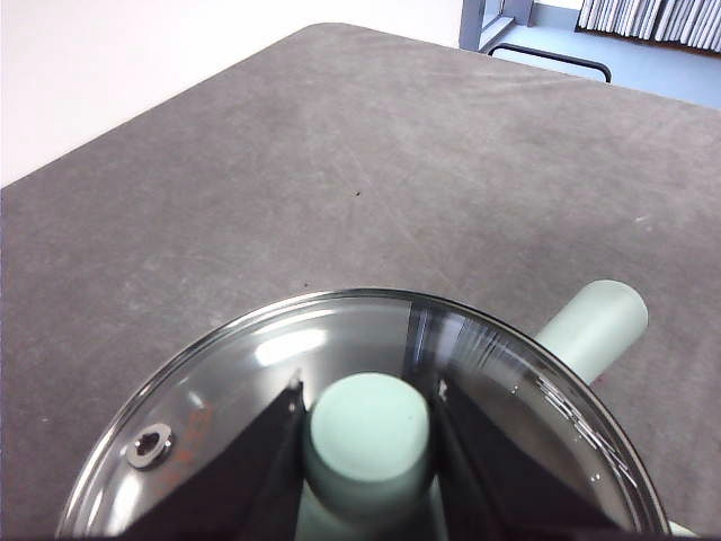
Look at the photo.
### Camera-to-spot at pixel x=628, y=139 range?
Estimated at 56.4 cm.

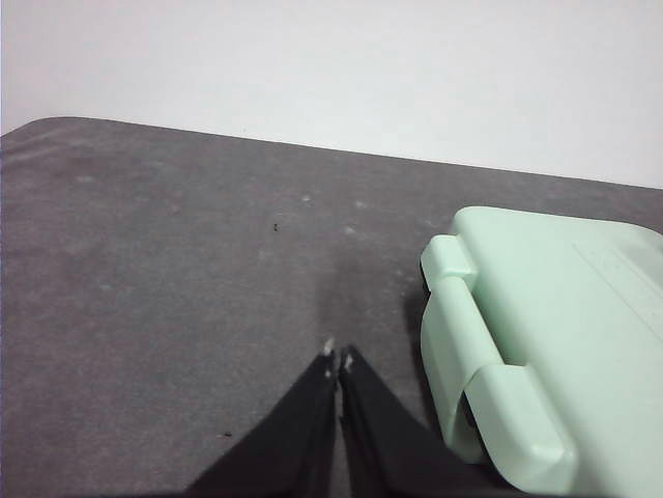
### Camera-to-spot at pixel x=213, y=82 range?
Estimated at 65.5 cm.

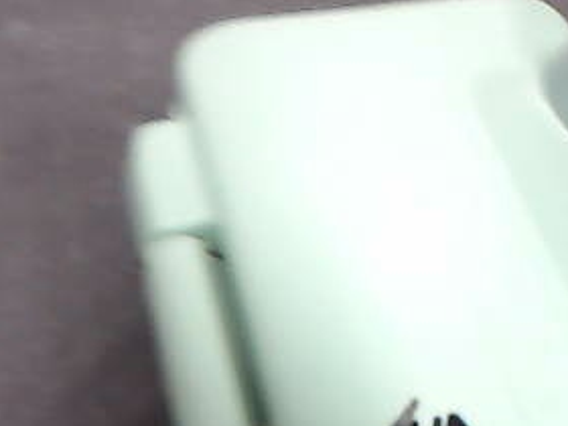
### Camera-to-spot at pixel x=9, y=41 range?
Estimated at 47.9 cm.

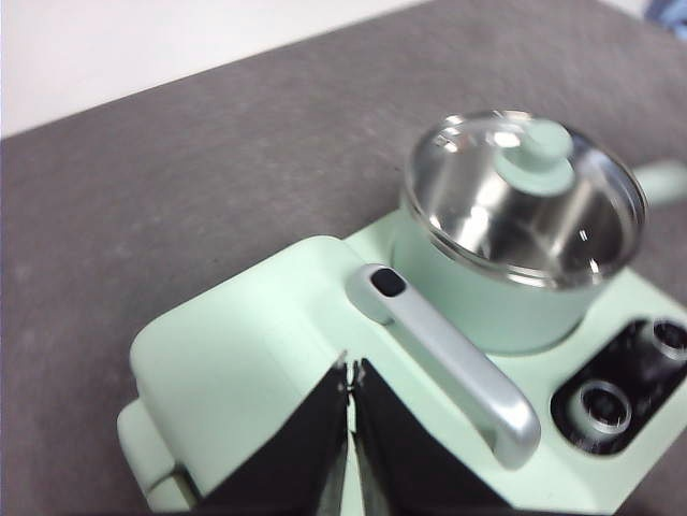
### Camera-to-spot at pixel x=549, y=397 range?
Estimated at 32.9 cm.

